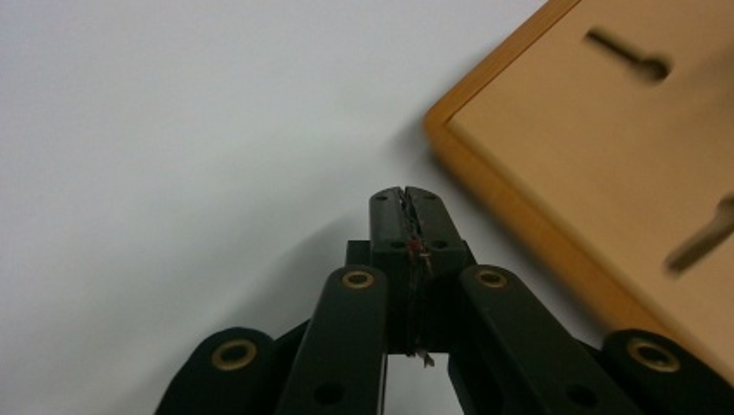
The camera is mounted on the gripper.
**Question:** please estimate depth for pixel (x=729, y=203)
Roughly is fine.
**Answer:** 12 centimeters.

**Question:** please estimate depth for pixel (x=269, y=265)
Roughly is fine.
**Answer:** 12 centimeters.

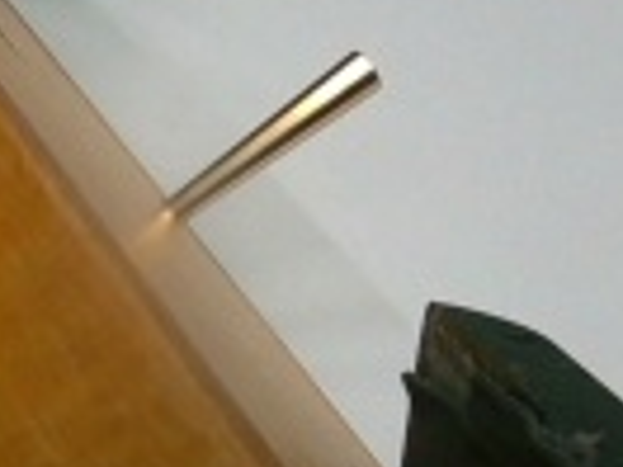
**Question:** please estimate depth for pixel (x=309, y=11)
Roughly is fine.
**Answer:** 30 centimeters.

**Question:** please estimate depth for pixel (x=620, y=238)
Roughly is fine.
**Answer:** 26 centimeters.

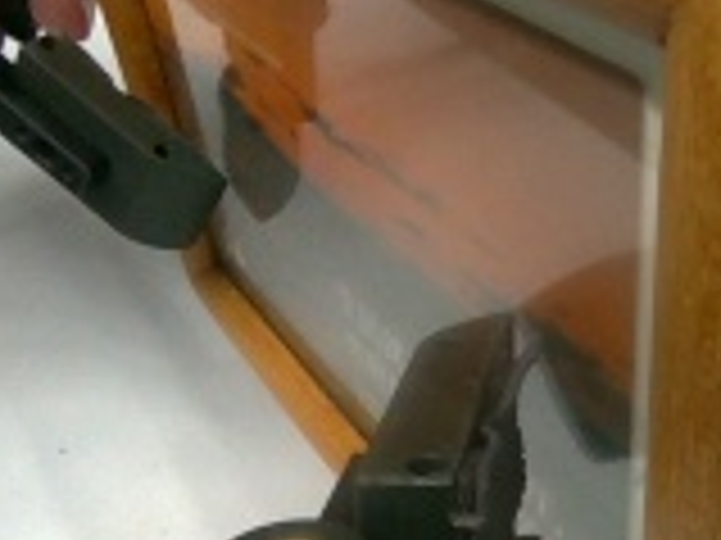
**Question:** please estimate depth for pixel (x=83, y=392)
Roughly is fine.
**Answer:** 26 centimeters.

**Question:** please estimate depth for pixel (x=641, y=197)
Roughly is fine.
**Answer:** 7 centimeters.

